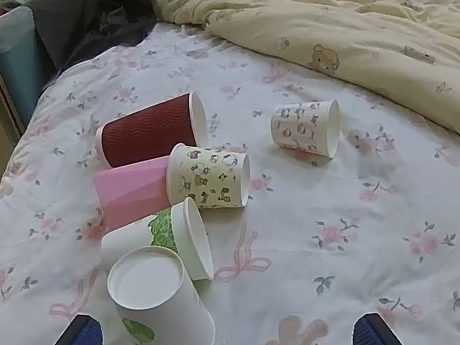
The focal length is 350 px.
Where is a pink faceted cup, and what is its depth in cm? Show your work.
Position in the image: (131, 190)
Opposite edges: (99, 202), (166, 185)
Size in pixels = √((166 - 99)² + (202 - 185)²) = 69 px
Physical size ≈ 6.7 cm
Depth = focal length · physical size / size in pixels = 350 · 6.7 / 69 = 34.0 cm
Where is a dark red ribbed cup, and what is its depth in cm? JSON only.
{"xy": [151, 131], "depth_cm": 37.4}
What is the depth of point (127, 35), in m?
0.833
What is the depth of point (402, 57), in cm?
41.7
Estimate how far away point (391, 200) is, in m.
0.333
